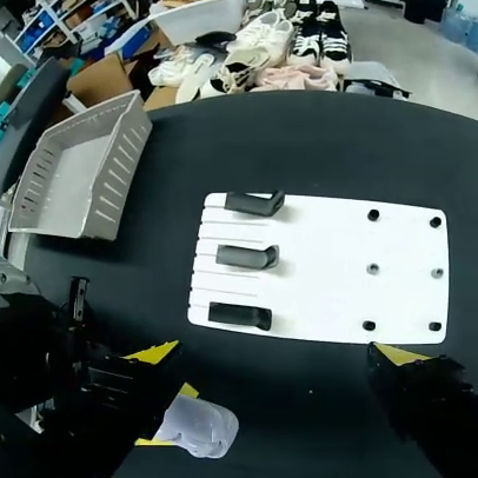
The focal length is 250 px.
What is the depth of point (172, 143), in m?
0.338
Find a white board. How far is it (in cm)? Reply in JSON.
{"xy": [318, 270], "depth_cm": 26.2}
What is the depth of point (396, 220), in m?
0.260
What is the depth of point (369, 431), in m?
0.223
